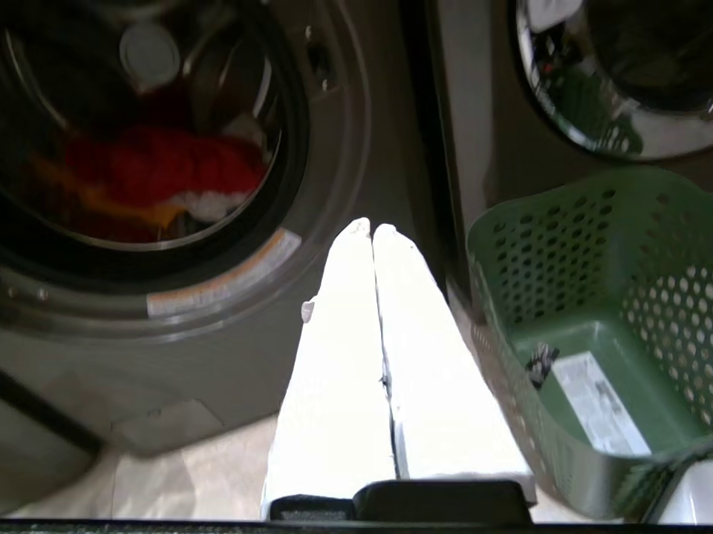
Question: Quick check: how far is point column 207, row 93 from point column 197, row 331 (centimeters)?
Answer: 57.0 cm

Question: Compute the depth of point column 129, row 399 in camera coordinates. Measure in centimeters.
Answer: 74.2 cm

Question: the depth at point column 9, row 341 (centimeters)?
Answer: 60.9 cm

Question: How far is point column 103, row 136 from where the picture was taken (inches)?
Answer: 37.5 in

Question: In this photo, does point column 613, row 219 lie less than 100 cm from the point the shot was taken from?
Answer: Yes

